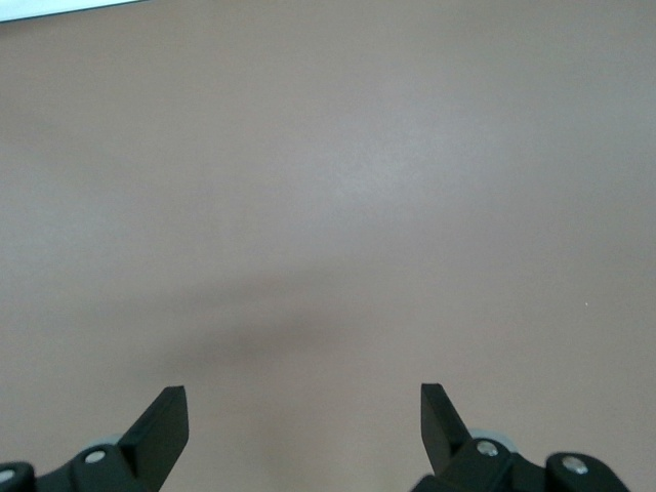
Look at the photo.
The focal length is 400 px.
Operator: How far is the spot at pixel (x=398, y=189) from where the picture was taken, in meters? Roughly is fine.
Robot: 0.64 meters.
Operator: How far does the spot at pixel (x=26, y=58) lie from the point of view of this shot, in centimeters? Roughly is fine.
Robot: 62 centimeters.
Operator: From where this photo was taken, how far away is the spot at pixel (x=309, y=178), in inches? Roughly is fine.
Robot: 25 inches.
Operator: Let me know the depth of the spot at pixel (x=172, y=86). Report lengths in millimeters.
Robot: 628 millimeters.
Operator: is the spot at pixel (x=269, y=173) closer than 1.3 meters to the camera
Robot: Yes.
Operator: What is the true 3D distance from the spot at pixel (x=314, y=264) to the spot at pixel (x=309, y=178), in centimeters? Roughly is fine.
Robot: 14 centimeters.
